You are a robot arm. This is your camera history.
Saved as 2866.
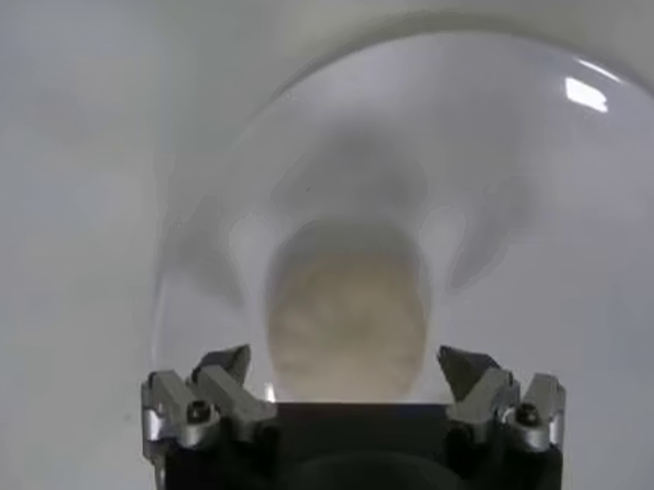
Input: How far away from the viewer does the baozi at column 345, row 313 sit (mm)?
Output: ~258 millimeters
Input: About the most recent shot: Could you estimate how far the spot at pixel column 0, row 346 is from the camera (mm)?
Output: ~254 millimeters
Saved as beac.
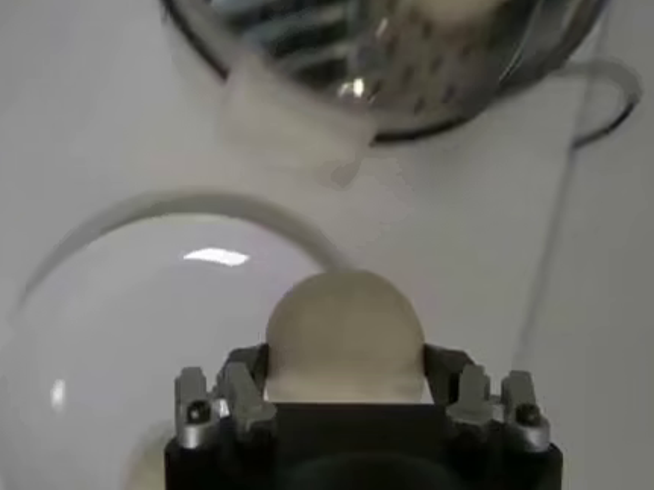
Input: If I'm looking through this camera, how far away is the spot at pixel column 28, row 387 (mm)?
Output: ~389 millimeters
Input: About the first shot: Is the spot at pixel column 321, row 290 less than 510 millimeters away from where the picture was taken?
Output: yes
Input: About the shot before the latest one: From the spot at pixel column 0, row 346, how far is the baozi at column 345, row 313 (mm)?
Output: ~179 millimeters
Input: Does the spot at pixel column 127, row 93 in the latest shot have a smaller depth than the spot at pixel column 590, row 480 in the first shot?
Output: no
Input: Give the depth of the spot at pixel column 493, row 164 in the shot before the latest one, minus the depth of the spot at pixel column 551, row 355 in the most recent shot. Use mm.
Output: -252 millimeters
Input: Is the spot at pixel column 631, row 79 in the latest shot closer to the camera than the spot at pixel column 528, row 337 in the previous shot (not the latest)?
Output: no
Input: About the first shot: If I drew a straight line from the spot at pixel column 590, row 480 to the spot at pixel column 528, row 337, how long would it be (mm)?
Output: ~84 millimeters
